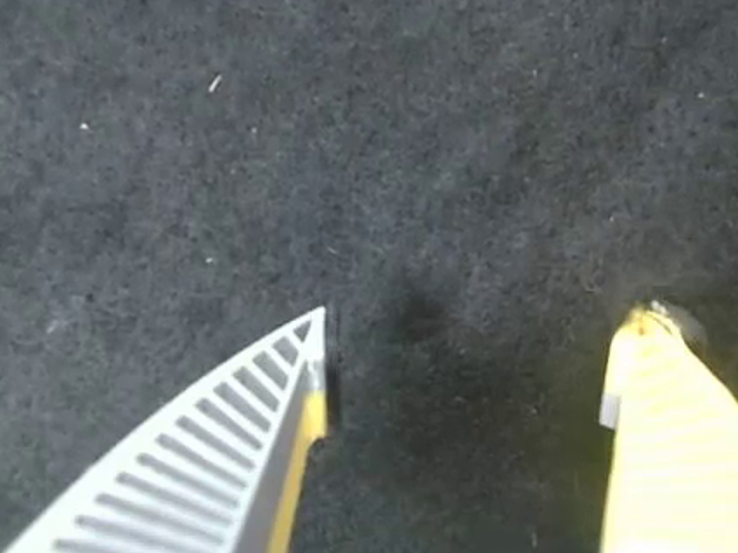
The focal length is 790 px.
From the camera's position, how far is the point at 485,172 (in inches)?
5.26

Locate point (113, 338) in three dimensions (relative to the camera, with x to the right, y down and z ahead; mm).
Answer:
(-45, 11, 141)

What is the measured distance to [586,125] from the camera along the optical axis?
13.2cm

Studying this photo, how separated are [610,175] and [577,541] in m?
0.06

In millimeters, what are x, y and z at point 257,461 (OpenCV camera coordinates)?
(-13, 22, 95)

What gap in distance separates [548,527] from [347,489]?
0.115 feet

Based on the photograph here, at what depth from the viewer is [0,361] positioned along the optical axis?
0.14 metres

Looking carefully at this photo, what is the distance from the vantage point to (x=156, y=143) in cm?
13.7

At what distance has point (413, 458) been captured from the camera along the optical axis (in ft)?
0.46

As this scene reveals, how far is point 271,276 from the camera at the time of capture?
5.44 inches

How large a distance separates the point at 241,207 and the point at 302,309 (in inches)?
0.82

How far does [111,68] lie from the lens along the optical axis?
5.35 inches

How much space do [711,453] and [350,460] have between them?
0.209ft

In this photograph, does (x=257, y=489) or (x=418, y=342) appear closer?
(x=257, y=489)

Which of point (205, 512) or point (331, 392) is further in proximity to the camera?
point (331, 392)

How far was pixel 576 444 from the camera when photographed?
137 millimetres
